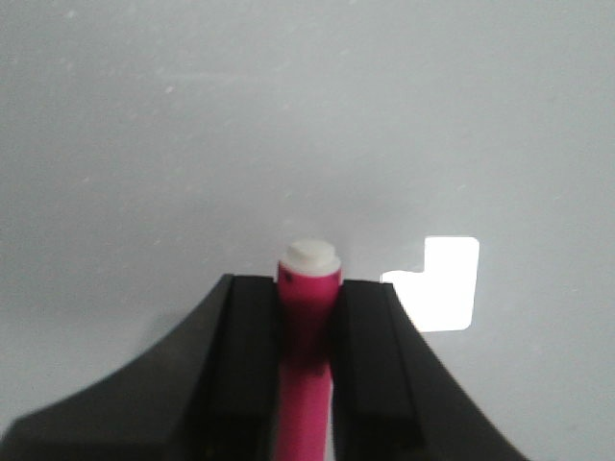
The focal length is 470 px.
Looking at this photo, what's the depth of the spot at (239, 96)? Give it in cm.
Approx. 13.9 cm.
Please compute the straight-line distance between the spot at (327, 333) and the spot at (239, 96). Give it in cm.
Approx. 7.3 cm.
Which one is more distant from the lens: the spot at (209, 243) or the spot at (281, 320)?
The spot at (209, 243).
